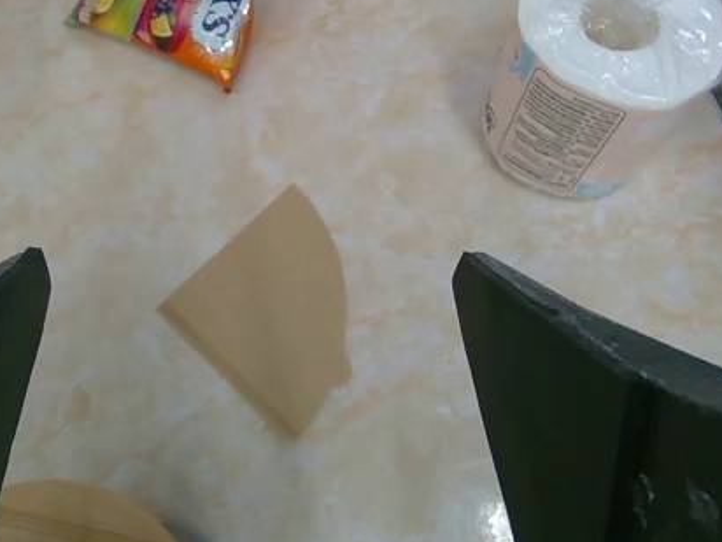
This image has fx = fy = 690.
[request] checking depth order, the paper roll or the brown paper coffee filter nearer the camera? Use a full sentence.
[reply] When the paper roll and the brown paper coffee filter are compared by distance to the camera, the closer is the paper roll.
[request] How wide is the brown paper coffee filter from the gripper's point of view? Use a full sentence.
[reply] To grasp the brown paper coffee filter, the gripper must open about 10.8 centimeters.
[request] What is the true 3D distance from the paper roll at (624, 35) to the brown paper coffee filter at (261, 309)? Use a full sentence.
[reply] distance from the paper roll at (624, 35) to the brown paper coffee filter at (261, 309) is roughly 25.1 centimeters
